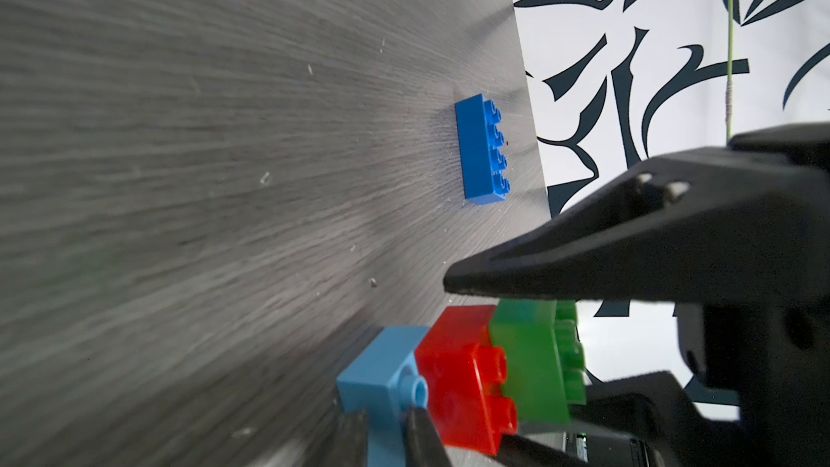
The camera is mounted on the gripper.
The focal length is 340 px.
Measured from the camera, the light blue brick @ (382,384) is 8.8 centimeters away.
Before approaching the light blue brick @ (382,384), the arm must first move 0.1 centimeters to the right and 1.7 centimeters up.
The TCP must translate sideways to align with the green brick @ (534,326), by 4.3 centimeters to the right.
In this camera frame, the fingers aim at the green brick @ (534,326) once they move up.
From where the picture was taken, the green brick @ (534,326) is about 9.3 centimeters away.
